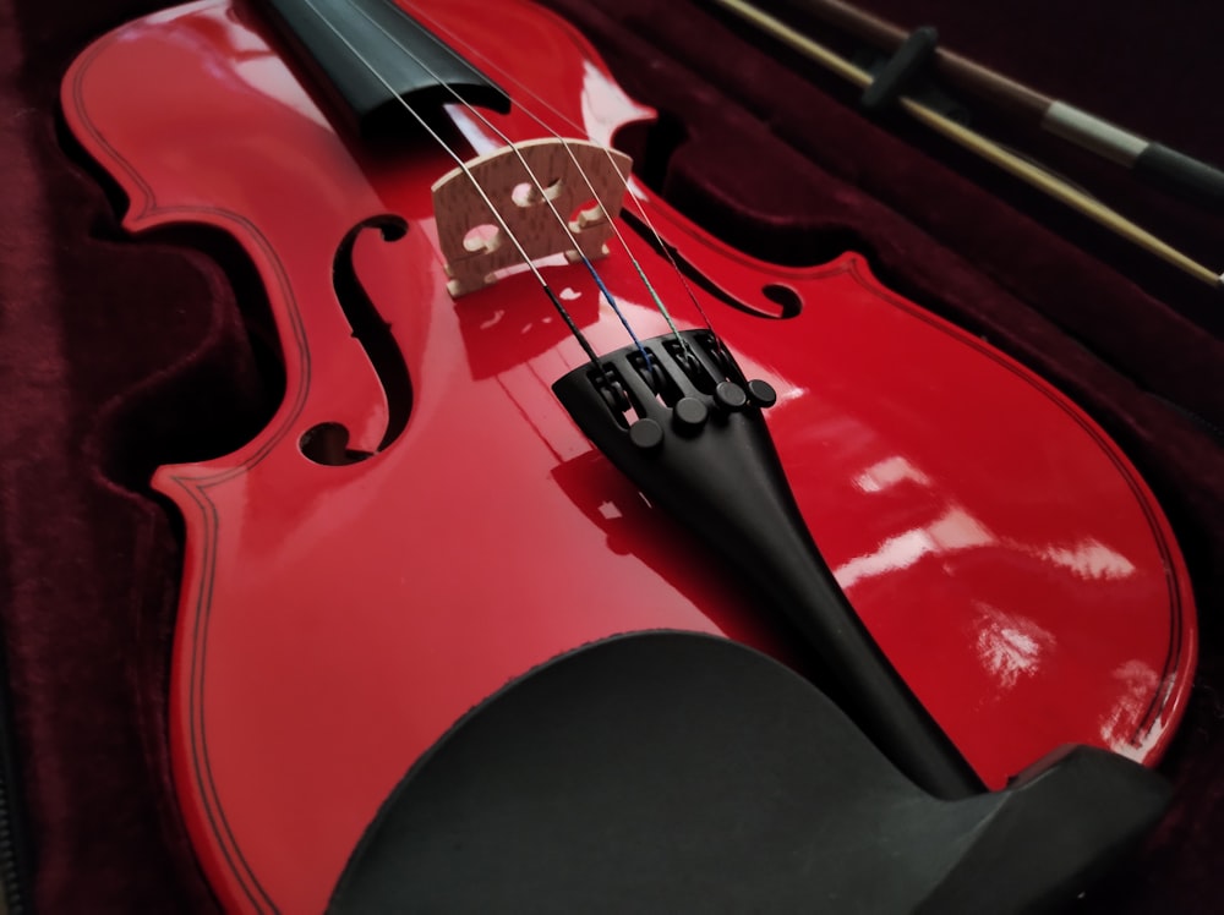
Prompt: What depth would a depth sensor at the camera report for the f-hole seen at (x=375, y=348) in millimetres? No need to be exact. Return JSON.
Response: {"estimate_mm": 205}

Prompt: Sanity check: how long is the violin bridge really in millimetres? No need to be exact. Return JSON.
Response: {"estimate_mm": 46}

Prompt: How far apart, point to point, are the f-hole seen at (x=375, y=348) and the violin bridge seen at (x=526, y=207) in millimetres? No need to be exact. Return JSON.
Response: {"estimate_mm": 47}

Prompt: which one closer to camera, the black tailpiece seen at (x=748, y=518) or the violin bridge? Return JSON.
Response: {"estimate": "black tailpiece"}

